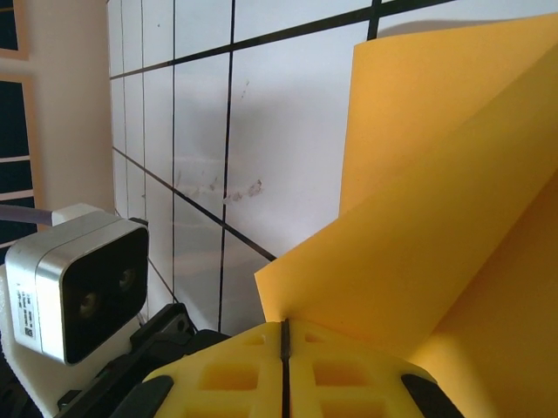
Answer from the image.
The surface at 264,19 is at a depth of 0.16 metres.
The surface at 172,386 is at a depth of 0.06 metres.
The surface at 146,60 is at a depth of 0.33 metres.
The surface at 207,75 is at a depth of 0.21 metres.
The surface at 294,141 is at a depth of 0.14 metres.
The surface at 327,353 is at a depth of 0.07 metres.
